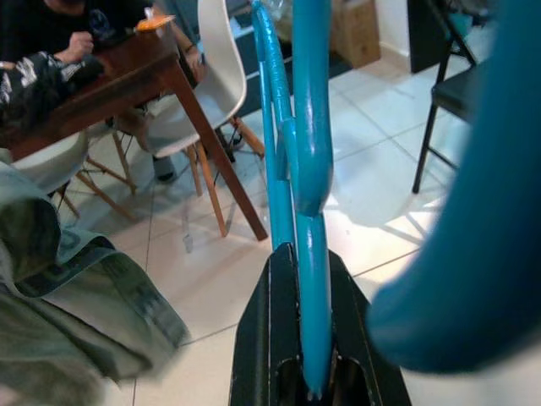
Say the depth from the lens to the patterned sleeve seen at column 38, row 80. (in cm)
about 83.9 cm
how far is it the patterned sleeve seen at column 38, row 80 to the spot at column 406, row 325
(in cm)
about 102.6 cm
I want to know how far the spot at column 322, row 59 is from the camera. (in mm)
about 63 mm
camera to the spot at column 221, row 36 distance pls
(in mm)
about 1074 mm
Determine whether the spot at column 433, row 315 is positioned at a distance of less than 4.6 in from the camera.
yes
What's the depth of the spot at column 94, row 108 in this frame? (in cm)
about 87.1 cm
